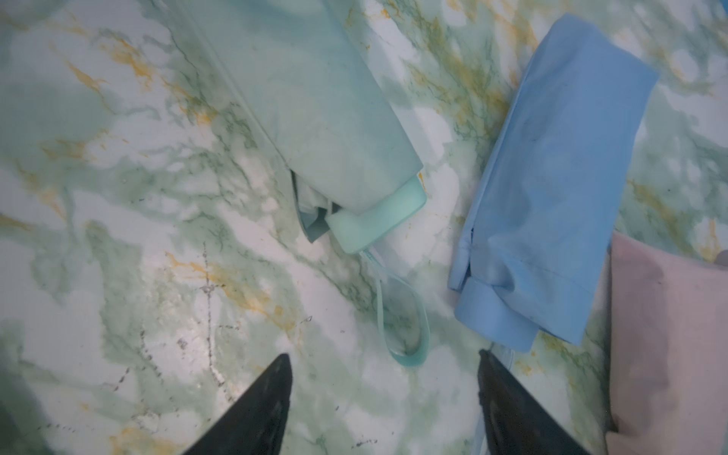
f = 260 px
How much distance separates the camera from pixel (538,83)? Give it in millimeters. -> Maybe 155 mm.
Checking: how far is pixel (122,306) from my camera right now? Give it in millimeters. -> Somewhere near 128 mm.
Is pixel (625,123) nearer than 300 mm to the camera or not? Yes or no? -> yes
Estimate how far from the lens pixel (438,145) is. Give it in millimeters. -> 167 mm from the camera.
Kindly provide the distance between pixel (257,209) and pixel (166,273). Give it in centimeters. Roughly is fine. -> 5 cm or so.
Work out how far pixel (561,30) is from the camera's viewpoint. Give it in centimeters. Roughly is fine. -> I'd estimate 15 cm.
